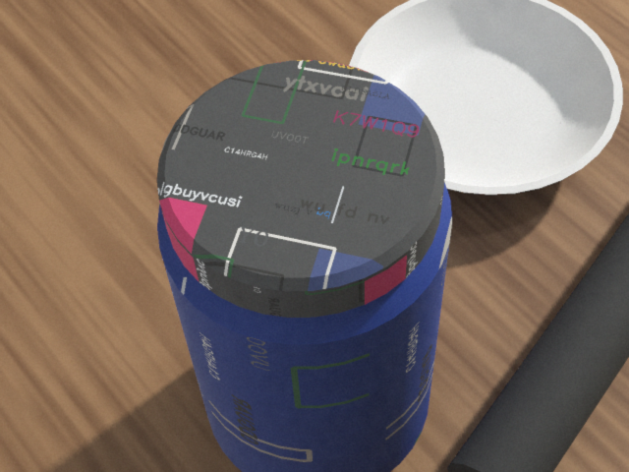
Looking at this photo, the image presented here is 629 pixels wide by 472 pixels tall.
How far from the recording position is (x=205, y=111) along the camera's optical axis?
0.798 ft

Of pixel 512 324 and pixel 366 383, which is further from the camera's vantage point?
pixel 512 324

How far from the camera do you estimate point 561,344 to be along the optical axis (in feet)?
1.03

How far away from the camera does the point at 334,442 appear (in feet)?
0.92

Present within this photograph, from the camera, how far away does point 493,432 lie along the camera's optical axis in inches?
11.88

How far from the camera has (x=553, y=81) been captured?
1.304 ft

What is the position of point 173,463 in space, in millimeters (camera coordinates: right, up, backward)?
(-43, -69, -325)

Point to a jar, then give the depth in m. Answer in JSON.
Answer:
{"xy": [308, 264], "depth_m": 0.220}

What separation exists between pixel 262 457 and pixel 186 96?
0.534 feet

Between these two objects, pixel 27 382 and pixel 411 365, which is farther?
pixel 27 382

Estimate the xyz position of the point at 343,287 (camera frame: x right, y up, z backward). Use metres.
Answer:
(0.006, -0.011, -0.220)

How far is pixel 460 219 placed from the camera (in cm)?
37.0

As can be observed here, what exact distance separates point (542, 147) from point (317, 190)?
172mm

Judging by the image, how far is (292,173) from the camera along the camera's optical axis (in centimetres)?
23.3

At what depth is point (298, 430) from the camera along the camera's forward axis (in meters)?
0.27

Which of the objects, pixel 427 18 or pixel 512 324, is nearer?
pixel 512 324

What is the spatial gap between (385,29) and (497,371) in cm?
13.7

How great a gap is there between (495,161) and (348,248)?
16.9 centimetres
